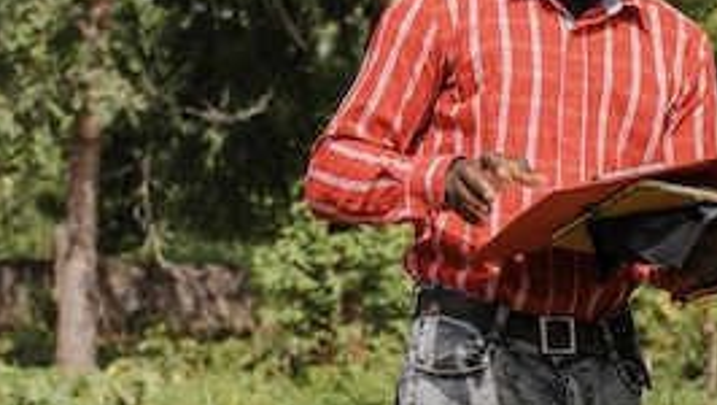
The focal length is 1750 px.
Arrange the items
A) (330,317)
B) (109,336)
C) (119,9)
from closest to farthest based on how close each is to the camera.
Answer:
(330,317)
(119,9)
(109,336)

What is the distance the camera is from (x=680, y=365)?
1240 cm

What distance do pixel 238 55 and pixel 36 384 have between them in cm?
695

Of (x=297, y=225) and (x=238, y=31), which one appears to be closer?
(x=297, y=225)

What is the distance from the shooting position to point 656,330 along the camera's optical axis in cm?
1218

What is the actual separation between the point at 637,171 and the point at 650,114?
17.7 inches

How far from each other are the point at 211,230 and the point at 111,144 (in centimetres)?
134

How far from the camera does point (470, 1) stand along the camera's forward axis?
2.60 metres

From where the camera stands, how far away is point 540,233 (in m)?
2.40

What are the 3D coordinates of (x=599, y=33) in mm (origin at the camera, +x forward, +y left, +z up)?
(2637, -365, 255)

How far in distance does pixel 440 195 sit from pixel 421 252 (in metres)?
0.22

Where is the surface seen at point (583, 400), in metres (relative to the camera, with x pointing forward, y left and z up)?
(2.59, -0.33, -0.29)

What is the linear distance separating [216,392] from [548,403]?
9013 millimetres

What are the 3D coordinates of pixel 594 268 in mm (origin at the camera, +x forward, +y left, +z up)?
(2593, -350, -98)

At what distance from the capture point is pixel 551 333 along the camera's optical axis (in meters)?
2.57

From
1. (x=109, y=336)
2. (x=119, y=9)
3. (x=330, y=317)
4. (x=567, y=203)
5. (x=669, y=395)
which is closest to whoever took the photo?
(x=567, y=203)

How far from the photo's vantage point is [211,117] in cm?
1472

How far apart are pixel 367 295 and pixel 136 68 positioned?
2946 mm

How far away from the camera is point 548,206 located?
2288mm

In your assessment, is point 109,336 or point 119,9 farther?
point 109,336

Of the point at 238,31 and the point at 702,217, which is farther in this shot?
the point at 238,31

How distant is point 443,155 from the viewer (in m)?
2.56

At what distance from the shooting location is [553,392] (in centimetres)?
257
